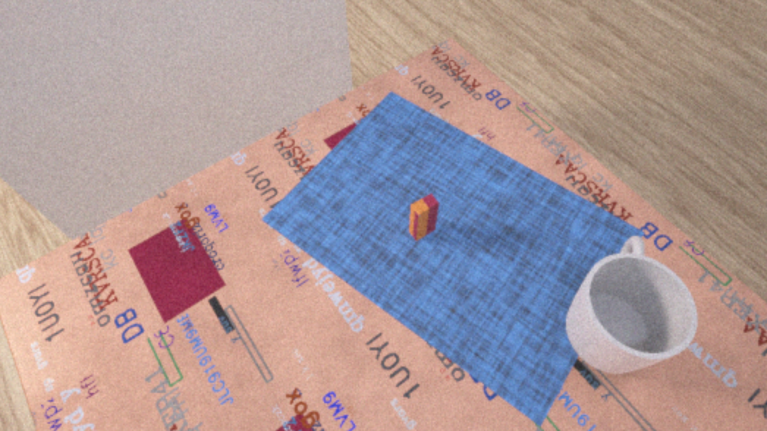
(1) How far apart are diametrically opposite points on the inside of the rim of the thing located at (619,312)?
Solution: 81 millimetres.
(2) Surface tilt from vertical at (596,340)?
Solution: 3 deg.
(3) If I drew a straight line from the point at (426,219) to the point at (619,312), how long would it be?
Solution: 204 millimetres.
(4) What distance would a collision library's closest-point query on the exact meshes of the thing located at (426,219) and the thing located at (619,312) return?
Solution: 146 millimetres.
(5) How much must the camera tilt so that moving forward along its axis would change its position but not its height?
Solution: 61 deg.
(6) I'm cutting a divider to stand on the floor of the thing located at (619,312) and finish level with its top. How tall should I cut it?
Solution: 72 millimetres.
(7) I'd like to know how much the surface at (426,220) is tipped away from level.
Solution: 90 deg.
